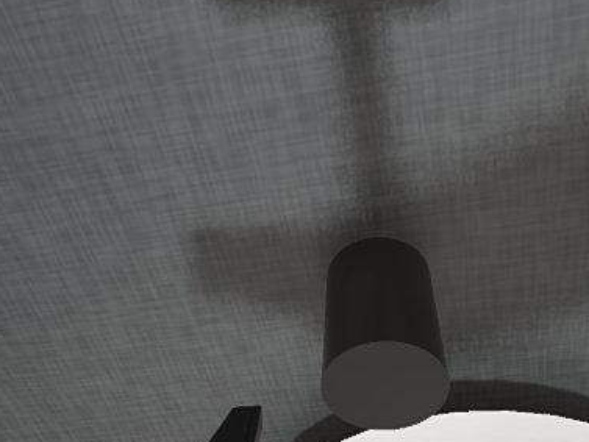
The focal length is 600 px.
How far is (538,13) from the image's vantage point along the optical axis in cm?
18.7

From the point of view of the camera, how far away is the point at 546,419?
0.251 m

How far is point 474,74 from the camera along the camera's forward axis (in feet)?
0.652

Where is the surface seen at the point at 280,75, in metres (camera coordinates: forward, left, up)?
(0.205, 0.005, 0.049)

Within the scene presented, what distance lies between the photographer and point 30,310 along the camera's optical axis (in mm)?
271

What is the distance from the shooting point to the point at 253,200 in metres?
0.232

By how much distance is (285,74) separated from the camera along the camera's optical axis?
20.4cm

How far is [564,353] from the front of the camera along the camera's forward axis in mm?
262

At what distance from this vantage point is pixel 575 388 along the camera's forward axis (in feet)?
0.895
